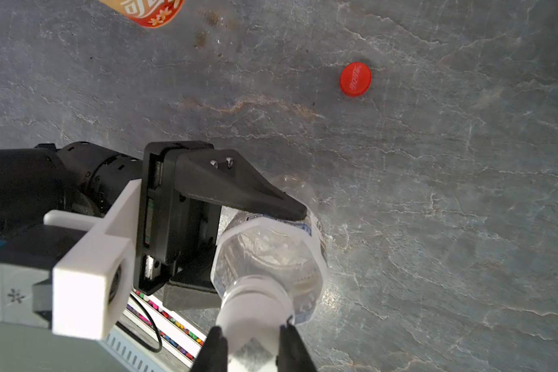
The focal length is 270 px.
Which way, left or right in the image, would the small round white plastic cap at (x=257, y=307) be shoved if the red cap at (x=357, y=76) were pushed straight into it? left
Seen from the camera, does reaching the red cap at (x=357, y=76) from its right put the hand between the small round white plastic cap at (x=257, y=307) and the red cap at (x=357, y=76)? no
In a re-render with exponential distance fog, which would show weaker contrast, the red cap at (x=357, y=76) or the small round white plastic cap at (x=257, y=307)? the red cap
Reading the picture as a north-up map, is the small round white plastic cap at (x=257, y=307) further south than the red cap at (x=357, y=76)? yes
